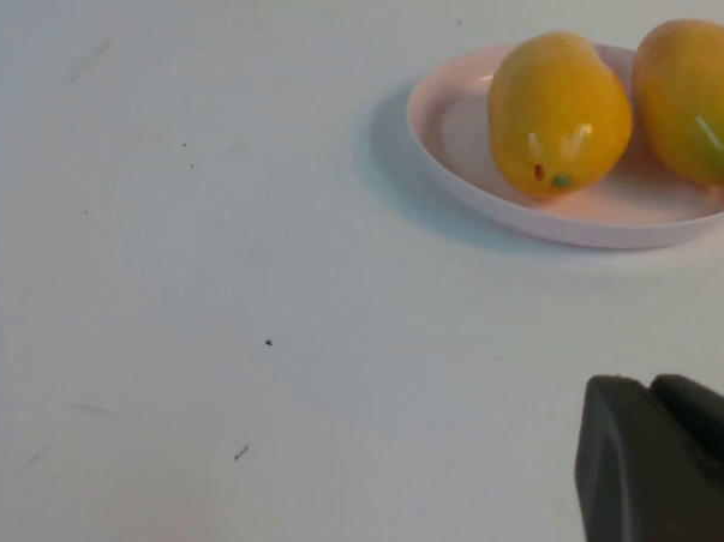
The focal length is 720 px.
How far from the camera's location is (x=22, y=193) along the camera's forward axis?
0.36 metres

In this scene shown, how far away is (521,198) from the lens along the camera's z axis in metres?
0.35

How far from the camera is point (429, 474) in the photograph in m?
0.24

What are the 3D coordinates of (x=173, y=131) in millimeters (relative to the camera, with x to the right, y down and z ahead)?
(-104, -77, 402)

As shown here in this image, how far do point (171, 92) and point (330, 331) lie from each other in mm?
220

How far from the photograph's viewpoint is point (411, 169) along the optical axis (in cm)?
37.5

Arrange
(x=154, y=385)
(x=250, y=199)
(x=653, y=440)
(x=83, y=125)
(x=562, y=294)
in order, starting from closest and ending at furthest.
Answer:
(x=653, y=440) < (x=154, y=385) < (x=562, y=294) < (x=250, y=199) < (x=83, y=125)

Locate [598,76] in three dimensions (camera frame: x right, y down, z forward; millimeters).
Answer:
(107, -88, 330)

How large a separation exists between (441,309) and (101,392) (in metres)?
0.13

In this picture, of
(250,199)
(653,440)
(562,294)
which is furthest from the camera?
(250,199)

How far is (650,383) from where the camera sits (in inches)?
10.58

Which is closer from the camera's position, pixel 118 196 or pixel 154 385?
pixel 154 385

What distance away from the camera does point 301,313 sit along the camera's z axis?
295 millimetres

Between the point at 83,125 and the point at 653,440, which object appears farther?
the point at 83,125

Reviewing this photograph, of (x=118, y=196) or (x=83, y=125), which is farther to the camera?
(x=83, y=125)

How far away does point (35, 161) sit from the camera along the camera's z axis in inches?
14.86

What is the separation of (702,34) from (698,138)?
0.07 m

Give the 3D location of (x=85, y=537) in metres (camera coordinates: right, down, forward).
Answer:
(-0.084, 0.082, 0.222)

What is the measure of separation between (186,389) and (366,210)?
128mm

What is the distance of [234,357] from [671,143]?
0.22 meters

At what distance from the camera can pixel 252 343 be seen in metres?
0.28

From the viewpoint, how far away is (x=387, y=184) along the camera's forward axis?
14.38 inches

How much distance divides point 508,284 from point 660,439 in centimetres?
22.0
